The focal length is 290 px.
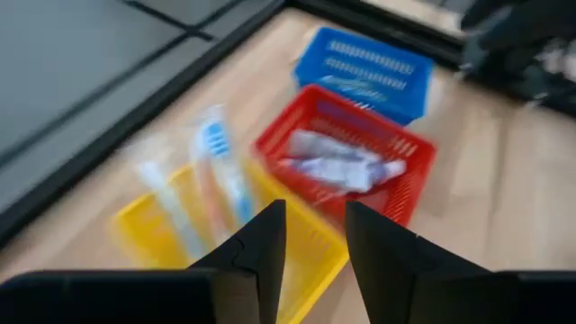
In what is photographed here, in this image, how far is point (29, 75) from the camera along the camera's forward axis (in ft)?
4.657

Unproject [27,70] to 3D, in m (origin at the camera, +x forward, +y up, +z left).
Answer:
(1.432, 0.467, 1.306)

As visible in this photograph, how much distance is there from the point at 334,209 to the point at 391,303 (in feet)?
0.639

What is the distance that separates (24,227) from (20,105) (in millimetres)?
1494

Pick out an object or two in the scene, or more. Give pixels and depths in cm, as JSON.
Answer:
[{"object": "yellow tray", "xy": [310, 262], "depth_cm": 25.0}]

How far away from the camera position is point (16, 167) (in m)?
1.111

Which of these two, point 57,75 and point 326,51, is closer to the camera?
point 326,51

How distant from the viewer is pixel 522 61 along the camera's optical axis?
391mm

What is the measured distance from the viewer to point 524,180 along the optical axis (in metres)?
0.349

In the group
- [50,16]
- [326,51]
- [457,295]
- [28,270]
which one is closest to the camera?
[457,295]

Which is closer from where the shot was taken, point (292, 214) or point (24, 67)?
point (292, 214)

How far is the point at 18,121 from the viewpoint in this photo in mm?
1266

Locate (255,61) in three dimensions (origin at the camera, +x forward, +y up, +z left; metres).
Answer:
(0.412, 0.146, 0.050)

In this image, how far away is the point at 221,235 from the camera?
0.222 meters

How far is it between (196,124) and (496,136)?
1.272 ft

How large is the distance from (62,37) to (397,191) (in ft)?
6.681

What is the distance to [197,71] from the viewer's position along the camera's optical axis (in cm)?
38.0

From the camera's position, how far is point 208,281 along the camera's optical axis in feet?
0.118
